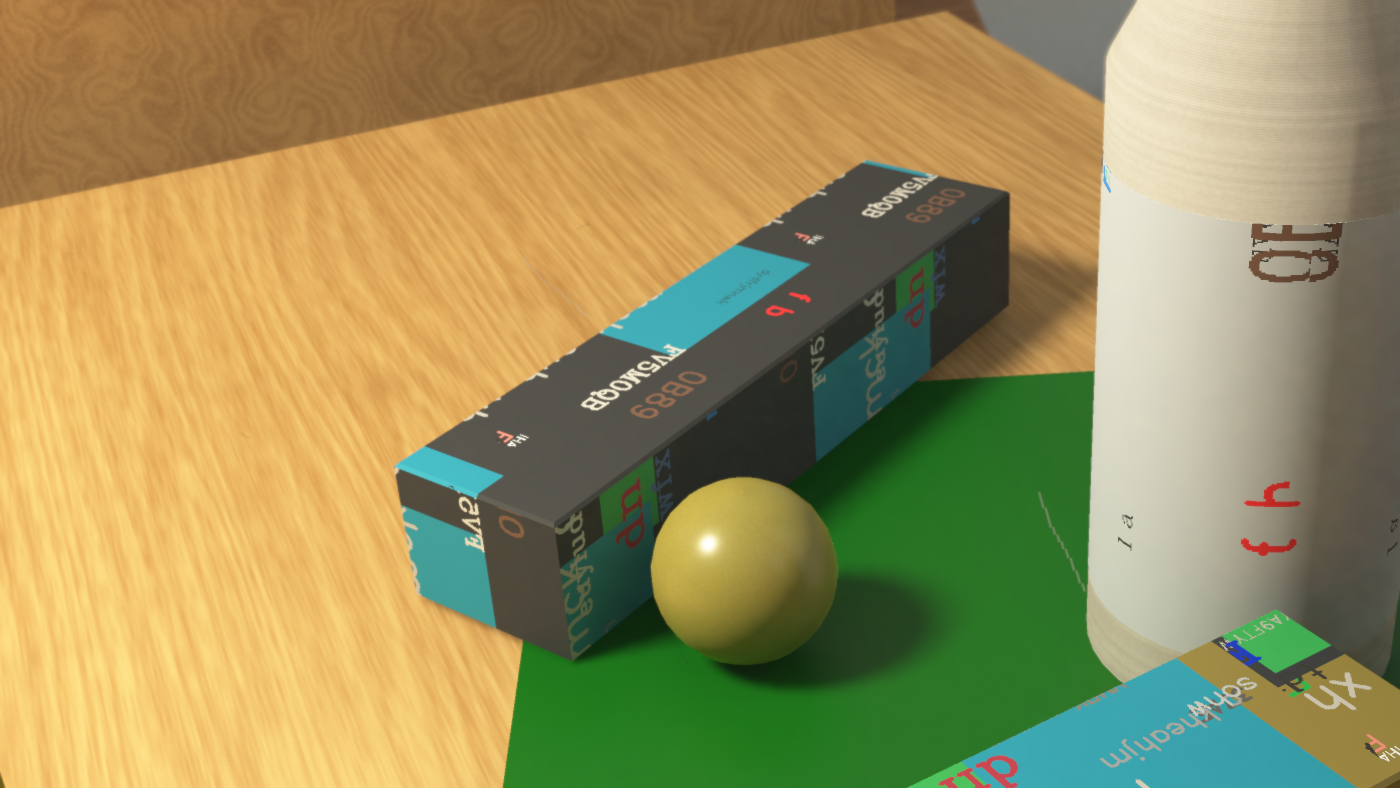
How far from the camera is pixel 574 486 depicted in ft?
1.37

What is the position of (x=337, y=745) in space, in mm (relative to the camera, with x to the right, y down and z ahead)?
(-76, 74, 406)

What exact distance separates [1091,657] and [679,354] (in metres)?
0.12

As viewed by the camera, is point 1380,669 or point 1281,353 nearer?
point 1281,353

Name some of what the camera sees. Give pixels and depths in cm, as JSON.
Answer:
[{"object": "ball", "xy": [744, 571], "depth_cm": 39.3}]

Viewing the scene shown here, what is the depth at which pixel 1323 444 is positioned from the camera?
0.36 meters

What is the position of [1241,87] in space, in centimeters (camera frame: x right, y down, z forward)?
(9.2, -5.2, 32.8)

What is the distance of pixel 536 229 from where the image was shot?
62.3cm

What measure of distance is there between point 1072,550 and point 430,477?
148mm

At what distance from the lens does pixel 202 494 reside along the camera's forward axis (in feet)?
1.63

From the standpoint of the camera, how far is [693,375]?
0.46 meters

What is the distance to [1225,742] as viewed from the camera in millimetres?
332

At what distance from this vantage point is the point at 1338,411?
35.3 cm

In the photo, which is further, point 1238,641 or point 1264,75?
point 1238,641

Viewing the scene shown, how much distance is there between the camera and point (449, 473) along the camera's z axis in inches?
16.71

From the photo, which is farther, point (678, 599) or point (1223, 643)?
point (678, 599)

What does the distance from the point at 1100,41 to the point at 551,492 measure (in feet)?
8.27

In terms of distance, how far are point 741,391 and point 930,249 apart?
0.277 ft
